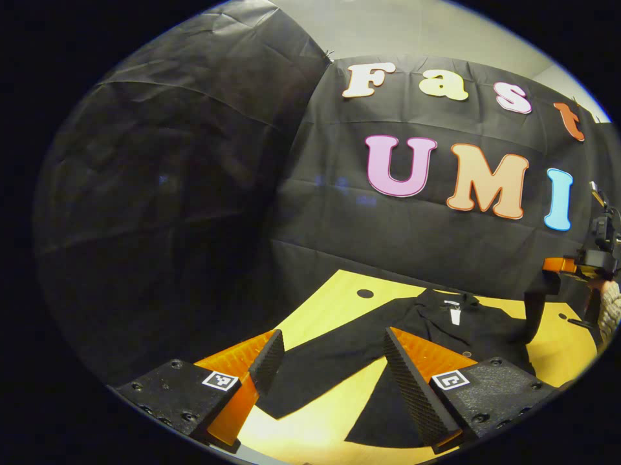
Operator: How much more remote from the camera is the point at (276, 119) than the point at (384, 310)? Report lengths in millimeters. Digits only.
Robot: 291
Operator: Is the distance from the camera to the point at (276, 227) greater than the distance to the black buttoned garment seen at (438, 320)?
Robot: yes
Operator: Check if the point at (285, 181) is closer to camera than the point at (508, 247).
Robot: no
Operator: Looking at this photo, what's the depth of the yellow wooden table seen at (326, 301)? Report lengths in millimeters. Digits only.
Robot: 508
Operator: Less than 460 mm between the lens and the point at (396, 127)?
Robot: no
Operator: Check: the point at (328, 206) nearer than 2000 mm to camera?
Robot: yes
